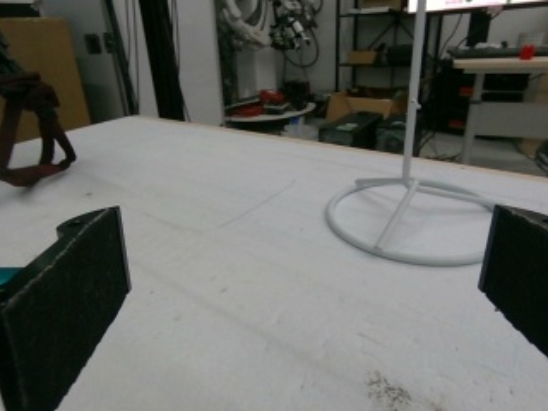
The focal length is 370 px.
**Question:** Let me know the depth of point (418, 312). Report lengths in cm. No need to be exact. Number only.
**Answer:** 20

**Question:** Let me know the depth of point (33, 38). Report lengths in cm. No need to be exact. Number only.
**Answer:** 167

**Question:** Let me know the depth of point (459, 74). Report lengths in cm. No need to be exact. Number only.
**Answer:** 253

**Question:** Let me know the depth of point (312, 350). Report lengths in cm. No need to be exact. Number only.
**Answer:** 18

**Question:** Let me know the depth of point (535, 83). Report lengths in cm. No need to be exact. Number only.
**Answer:** 201

